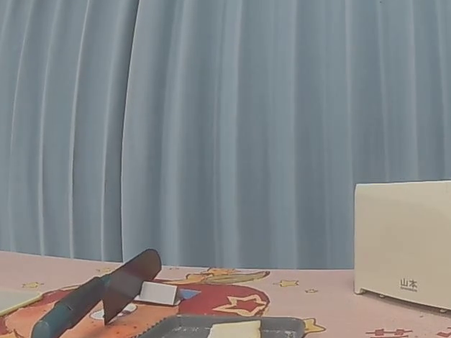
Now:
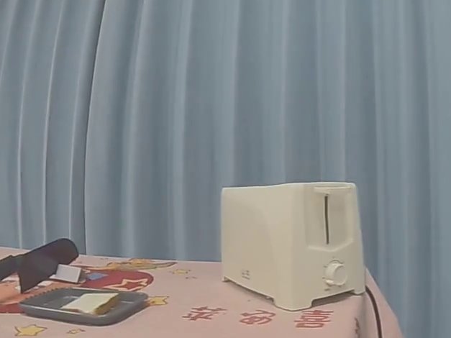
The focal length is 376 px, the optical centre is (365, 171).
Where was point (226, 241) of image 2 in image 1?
[366, 246]
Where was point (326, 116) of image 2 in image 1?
[395, 111]
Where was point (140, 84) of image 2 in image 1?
[184, 75]
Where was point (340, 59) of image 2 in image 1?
[409, 51]
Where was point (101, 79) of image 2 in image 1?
[139, 69]
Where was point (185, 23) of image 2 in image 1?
[234, 10]
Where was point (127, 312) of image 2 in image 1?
out of view
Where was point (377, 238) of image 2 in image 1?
hidden
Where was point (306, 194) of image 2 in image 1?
out of view
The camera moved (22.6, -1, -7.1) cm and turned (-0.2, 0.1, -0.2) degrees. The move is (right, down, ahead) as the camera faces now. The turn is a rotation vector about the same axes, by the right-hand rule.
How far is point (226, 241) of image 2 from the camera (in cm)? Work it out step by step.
Match in image 1: (366, 246)
Lens distortion: too large to triangulate
Estimated depth ≈ 58.3 cm
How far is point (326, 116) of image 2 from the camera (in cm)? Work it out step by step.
Match in image 1: (395, 111)
Lens distortion: small
Corrected for the turn = (395, 111) rotated by (0.2, -0.1, 0.2) degrees = (395, 110)
Shift in x = 395 - 326 = 69 px
Pixels from centre = 395 - 365 = 30 px
Depth = (focal length × move right - pixels from centre × move ahead) / shift = (376 × 22.6 - 30 × (-7.1)) / 69 = (8497.6 - (-213)) / 69 = 8710.6 / 69 = 126.2 cm
